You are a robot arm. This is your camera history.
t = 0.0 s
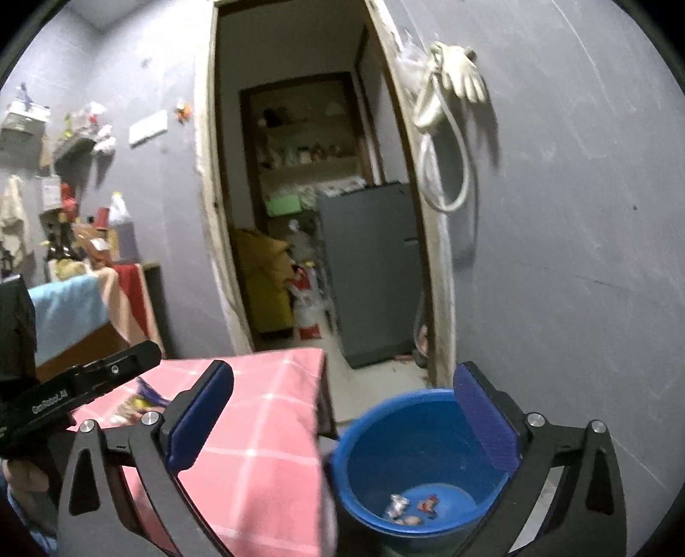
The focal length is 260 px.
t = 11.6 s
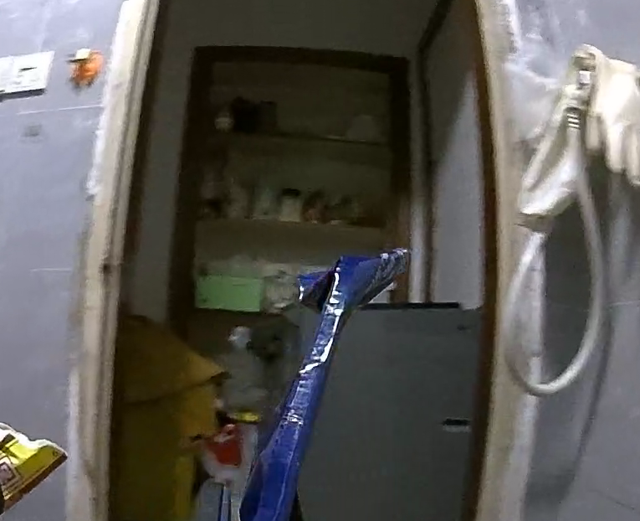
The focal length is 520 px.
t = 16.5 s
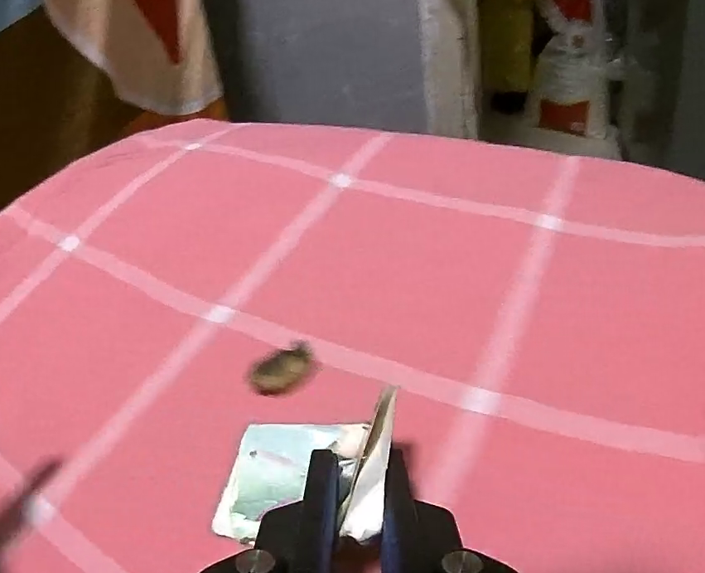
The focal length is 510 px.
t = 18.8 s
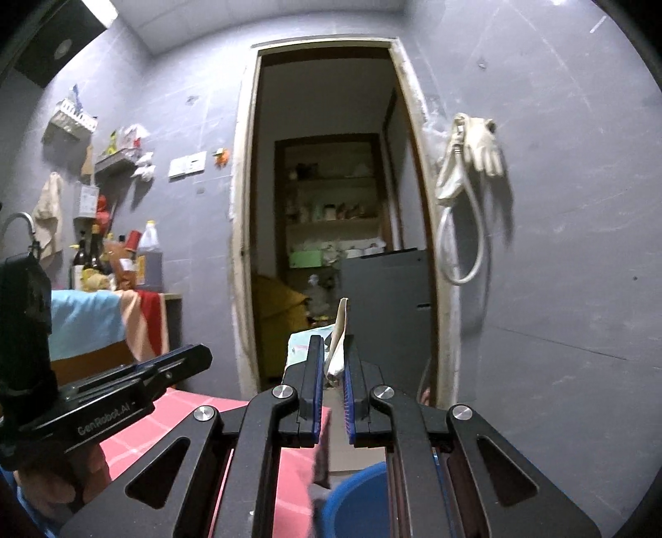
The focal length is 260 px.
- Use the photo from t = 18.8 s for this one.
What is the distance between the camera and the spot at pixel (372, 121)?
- I'd say 1.921 m.
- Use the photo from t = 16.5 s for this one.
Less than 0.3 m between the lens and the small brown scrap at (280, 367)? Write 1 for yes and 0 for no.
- 1
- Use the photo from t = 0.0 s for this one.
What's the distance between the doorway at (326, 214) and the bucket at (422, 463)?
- I'd say 0.984 m.
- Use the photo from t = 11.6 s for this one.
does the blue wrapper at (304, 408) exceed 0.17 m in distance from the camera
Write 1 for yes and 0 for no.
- 0
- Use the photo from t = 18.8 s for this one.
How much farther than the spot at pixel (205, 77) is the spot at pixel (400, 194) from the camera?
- That's about 0.976 m.
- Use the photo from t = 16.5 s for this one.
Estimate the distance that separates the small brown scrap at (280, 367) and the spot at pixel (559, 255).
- roughly 0.120 m
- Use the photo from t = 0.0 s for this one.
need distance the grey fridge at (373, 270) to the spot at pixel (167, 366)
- They're about 0.932 m apart.
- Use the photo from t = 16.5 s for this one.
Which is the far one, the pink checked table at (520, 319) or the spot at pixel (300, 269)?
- The spot at pixel (300, 269) is the more distant one.
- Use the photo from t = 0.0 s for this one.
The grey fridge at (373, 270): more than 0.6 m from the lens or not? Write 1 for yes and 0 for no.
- 1
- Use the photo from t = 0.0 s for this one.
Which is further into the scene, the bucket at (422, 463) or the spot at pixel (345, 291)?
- That's the spot at pixel (345, 291).
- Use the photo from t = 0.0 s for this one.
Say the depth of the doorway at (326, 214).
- Around 1.113 m.
